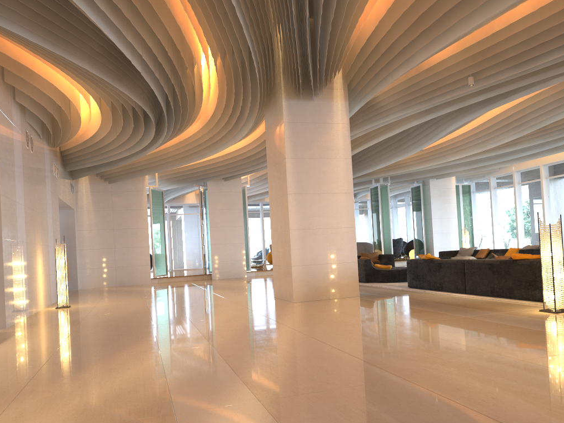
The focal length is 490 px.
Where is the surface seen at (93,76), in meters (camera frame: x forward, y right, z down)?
(7.74, -2.87, -2.04)

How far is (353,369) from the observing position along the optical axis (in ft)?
11.7

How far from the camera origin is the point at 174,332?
19.2ft

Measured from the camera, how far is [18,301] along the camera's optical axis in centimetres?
798

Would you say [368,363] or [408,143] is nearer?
[368,363]

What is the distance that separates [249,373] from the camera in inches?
143

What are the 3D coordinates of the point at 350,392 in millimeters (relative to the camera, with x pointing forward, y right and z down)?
(3005, 430, 1127)

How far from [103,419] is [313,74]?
7.27 metres

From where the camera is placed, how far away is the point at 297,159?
8.65 meters

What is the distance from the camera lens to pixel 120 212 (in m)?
17.2

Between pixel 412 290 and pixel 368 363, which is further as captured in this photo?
pixel 412 290

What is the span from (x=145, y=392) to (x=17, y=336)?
390 centimetres

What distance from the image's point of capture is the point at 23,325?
7.46 m

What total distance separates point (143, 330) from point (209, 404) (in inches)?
138

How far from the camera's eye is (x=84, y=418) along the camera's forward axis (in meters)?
2.82

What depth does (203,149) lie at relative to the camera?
13284 mm

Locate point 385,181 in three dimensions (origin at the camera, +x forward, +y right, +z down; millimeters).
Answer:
(20968, 4431, -1274)

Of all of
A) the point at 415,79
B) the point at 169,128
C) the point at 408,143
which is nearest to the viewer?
the point at 415,79

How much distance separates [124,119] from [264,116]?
3417mm

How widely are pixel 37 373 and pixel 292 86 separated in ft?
20.5

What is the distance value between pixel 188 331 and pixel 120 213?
40.1 feet

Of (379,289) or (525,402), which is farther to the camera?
(379,289)

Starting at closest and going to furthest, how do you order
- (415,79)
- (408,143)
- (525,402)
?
1. (525,402)
2. (415,79)
3. (408,143)
